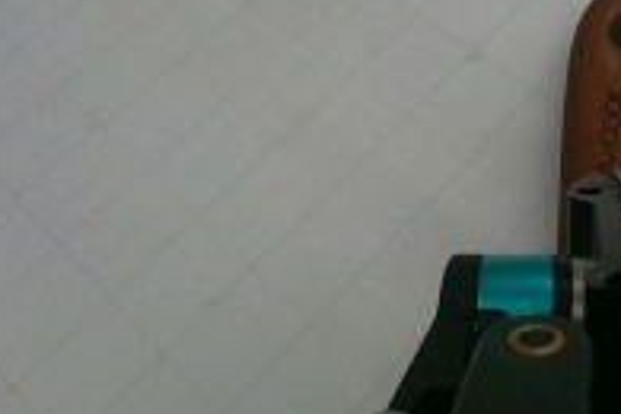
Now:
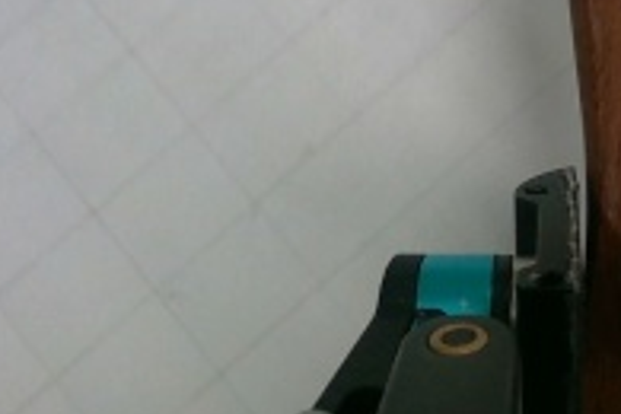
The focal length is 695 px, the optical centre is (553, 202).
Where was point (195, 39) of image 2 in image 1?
[118, 229]
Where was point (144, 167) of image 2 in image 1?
[66, 341]
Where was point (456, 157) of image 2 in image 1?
[342, 288]
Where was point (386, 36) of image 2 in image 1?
[279, 202]
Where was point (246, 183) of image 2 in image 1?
[158, 340]
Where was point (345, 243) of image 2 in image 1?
[245, 378]
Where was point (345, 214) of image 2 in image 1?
[245, 353]
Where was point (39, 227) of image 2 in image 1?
out of view
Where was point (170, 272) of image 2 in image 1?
out of view
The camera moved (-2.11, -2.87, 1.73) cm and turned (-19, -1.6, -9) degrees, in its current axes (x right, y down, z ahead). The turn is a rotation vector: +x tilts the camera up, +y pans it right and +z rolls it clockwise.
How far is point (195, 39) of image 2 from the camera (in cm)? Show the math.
In image 1: (118, 229)
Lens distortion: small
Corrected for the turn = (118, 229) rotated by (19, 1.6, 9) degrees = (139, -77)
Parallax in y = -77 - 39 = -116 px
Pixels from centre = -77 - 202 = -279 px
Depth = (focal length * move down - pixels from centre * move ahead) / parallax = (695 * (-2.87) - (-279) * 1.73) / (-116) = (-1994.65 - (-482.67)) / (-116) = -1511.98 / (-116) = 13.0 cm
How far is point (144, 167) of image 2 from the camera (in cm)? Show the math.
In image 1: (66, 341)
Lens distortion: small
Corrected for the turn = (66, 341) rotated by (19, 1.6, 9) degrees = (94, 33)
Parallax in y = 33 - 167 = -134 px
Pixels from centre = 33 - 202 = -169 px
Depth = (focal length * move down - pixels from centre * move ahead) / parallax = (695 * (-2.87) - (-169) * 1.73) / (-134) = (-1994.65 - (-292.37)) / (-134) = -1702.28 / (-134) = 12.7 cm
